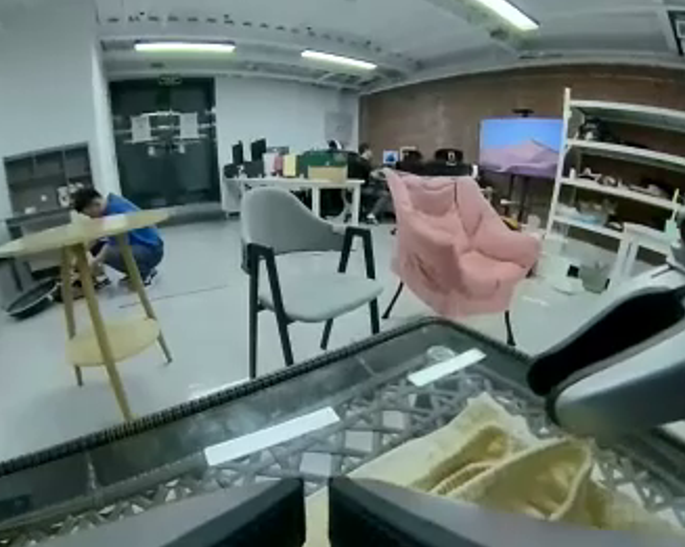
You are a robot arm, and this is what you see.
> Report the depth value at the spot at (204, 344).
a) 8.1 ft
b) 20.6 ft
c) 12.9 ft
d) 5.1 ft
d
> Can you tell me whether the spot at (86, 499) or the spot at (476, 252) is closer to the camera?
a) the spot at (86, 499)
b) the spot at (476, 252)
a
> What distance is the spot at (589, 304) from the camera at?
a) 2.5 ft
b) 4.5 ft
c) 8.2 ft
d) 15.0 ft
c
